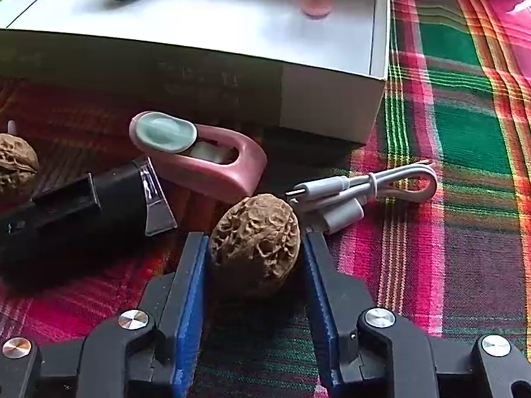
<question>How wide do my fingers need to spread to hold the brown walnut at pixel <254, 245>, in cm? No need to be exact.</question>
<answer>3</answer>
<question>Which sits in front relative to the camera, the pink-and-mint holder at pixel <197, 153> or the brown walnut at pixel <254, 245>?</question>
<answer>brown walnut</answer>
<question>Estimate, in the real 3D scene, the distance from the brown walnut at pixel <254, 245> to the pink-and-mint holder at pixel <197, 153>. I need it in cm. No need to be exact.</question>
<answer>4</answer>
